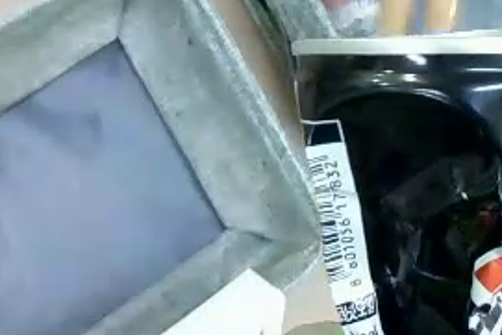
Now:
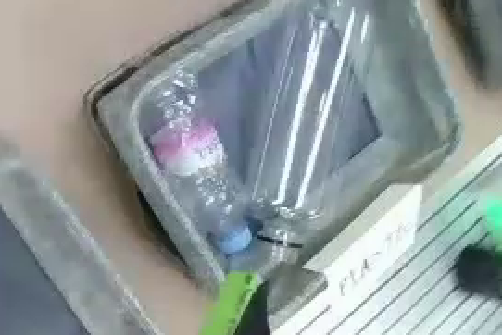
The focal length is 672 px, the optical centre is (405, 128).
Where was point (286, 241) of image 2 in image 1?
hidden
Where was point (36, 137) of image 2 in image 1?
hidden
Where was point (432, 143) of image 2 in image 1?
out of view
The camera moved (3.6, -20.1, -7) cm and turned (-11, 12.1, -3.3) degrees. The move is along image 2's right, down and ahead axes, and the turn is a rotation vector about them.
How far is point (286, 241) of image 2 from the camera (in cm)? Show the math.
Same point in image 1: hidden, so can't triangulate
Depth: about 60.4 cm
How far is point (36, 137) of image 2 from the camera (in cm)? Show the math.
Same point in image 1: hidden, so can't triangulate
Depth: about 48.1 cm
